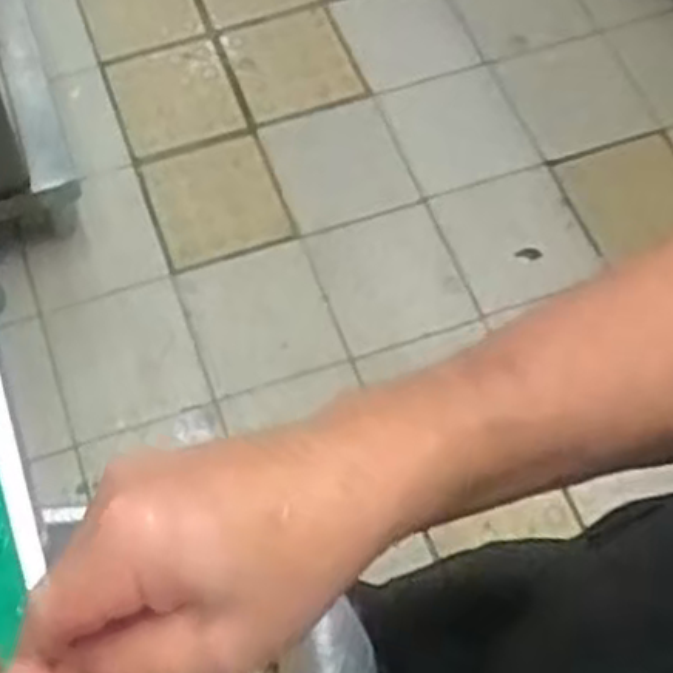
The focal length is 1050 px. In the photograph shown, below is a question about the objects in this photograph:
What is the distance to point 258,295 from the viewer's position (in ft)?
5.147

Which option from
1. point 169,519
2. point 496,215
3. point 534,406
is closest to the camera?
point 169,519

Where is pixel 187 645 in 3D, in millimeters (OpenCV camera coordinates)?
(-49, 98, 354)

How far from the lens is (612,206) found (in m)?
1.686

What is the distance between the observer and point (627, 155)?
172.6 centimetres

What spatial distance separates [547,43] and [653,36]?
0.575 ft

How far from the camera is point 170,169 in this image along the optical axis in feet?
5.356

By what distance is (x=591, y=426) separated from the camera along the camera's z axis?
1.265 feet

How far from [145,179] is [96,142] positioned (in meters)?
0.098

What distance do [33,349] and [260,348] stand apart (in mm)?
331

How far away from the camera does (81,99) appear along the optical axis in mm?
1626

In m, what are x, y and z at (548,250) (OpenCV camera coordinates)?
(0.314, -0.134, 1.645)

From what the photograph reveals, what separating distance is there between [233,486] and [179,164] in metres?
1.337

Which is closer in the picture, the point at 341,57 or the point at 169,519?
the point at 169,519

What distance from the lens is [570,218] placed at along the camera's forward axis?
1.669 metres

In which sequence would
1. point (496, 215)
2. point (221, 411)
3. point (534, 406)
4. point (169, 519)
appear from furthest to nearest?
point (496, 215)
point (221, 411)
point (534, 406)
point (169, 519)

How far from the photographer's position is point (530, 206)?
1.678m

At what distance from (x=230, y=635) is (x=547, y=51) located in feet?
5.253

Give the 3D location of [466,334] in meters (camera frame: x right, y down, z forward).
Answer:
(0.183, -0.009, 1.577)

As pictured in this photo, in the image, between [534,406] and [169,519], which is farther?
[534,406]

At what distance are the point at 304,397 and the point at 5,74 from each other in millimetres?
666

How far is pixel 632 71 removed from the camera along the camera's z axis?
179.0 centimetres
